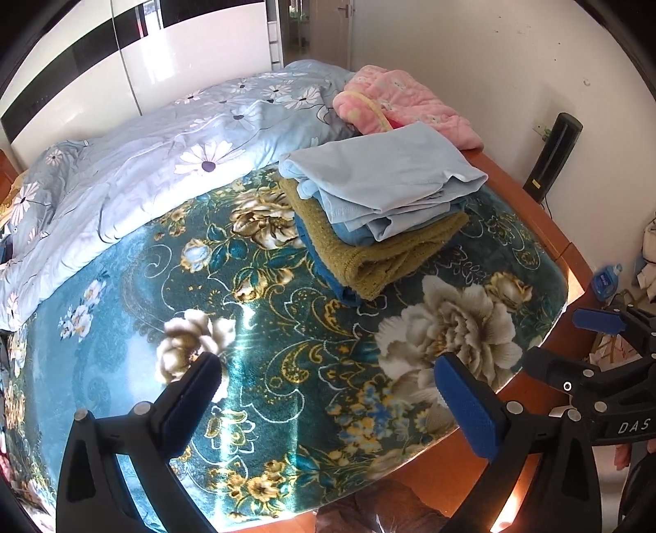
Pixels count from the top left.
Input: I need to know: is the teal floral blanket seen at (263, 336) over 20 in from the camera? Answer yes or no. Answer 'skip' if you can't see it.
Output: no
Input: Find a pink quilted garment and give the pixel. Answer 'skip' if you can't see it.
Output: (402, 103)
